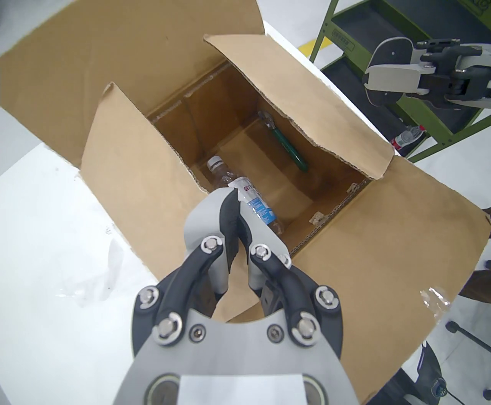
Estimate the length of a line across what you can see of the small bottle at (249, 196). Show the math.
Actual size ~ 15.7 cm
Edge pixels: (207, 163), (276, 217)
Apparent size = sqrt((276 - 207)**2 + (217 - 163)**2) = 88 px
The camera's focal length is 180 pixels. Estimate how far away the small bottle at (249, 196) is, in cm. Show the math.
Distance from the camera = focal length * actual size / apparent size = 180 * 15.7 / 88 = 32.1 cm
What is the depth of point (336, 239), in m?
0.19
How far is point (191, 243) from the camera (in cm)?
9.5
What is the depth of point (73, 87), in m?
0.17
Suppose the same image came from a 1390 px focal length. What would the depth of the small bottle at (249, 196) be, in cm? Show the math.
Distance from the camera = focal length * actual size / apparent size = 1390 * 15.7 / 88 = 248.0 cm
